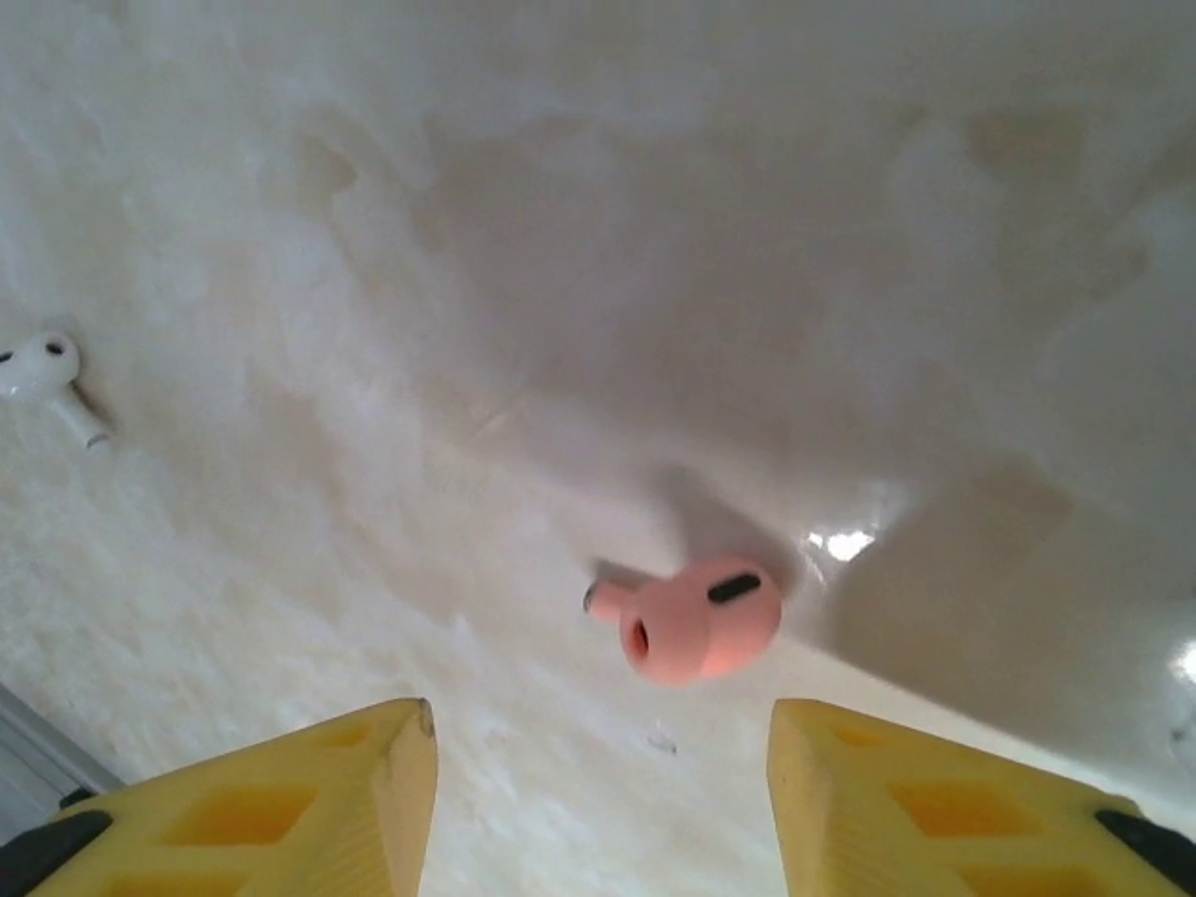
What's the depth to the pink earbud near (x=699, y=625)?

approx. 0.096m

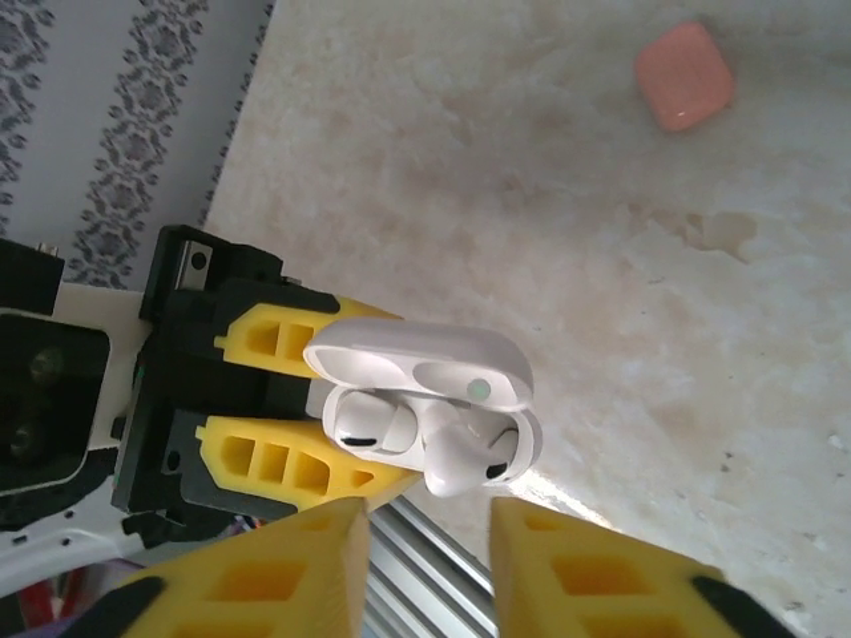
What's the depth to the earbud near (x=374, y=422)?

approx. 0.136m

